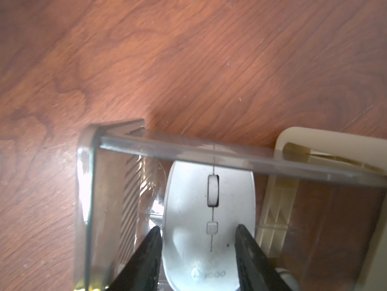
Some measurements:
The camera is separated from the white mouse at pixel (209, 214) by 91 mm.
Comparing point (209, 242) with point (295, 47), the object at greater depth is point (295, 47).
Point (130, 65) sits 109 mm from the camera.
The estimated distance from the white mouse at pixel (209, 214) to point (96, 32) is 122 mm.
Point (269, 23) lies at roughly 112 mm from the camera.
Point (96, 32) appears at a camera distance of 103 mm.
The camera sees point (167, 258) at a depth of 91 mm.
